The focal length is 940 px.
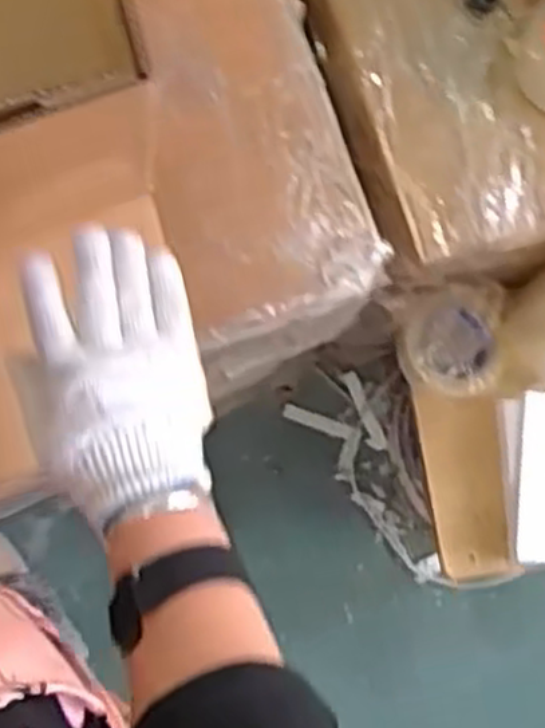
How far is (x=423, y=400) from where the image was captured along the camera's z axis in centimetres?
107.5

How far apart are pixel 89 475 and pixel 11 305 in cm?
18.8

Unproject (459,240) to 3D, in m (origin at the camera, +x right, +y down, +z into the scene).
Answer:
(0.158, -0.106, 0.801)

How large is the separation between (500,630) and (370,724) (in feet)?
0.778

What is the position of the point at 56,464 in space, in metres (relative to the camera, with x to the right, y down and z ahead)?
(-0.117, 0.053, 0.514)

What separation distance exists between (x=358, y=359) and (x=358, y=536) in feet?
0.876

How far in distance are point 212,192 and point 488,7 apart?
32.0cm

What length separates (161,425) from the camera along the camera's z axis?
1.698 ft

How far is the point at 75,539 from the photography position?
139.5cm

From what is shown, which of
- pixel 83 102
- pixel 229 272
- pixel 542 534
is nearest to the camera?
pixel 83 102

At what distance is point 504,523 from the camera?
3.474 ft

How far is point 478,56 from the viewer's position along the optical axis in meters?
0.826

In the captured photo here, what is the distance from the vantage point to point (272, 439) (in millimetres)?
1489

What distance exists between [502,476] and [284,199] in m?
0.481

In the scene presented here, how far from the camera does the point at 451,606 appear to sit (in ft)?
4.860

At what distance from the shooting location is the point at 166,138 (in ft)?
2.344

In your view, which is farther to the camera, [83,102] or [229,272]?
[229,272]

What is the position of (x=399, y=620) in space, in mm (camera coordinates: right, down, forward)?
(186, 374, 1476)

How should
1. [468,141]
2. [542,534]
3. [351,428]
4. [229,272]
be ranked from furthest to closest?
[351,428] > [542,534] > [468,141] > [229,272]

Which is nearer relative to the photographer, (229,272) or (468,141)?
(229,272)

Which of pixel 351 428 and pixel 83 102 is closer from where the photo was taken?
pixel 83 102

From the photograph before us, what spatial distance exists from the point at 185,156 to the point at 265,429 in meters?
0.815

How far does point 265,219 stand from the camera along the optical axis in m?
0.717
